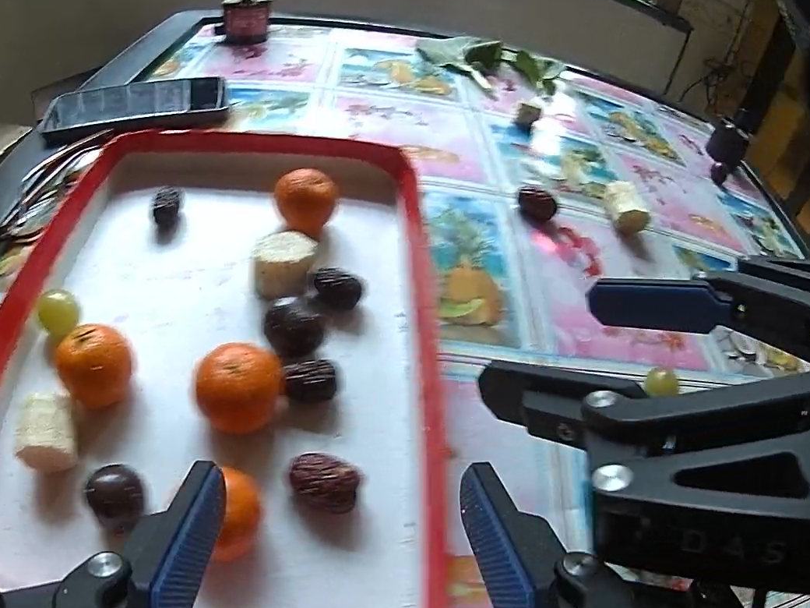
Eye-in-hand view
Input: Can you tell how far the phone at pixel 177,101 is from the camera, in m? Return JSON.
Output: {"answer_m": 0.351}
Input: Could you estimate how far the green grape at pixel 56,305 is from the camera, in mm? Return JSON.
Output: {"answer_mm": 201}
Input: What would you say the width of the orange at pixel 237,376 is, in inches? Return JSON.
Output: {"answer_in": 1.3}
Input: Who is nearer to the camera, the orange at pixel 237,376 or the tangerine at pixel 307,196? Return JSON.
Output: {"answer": "orange"}
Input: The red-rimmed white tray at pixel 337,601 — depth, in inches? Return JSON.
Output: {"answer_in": 6.2}
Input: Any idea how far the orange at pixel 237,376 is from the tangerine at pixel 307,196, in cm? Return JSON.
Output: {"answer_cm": 11.7}
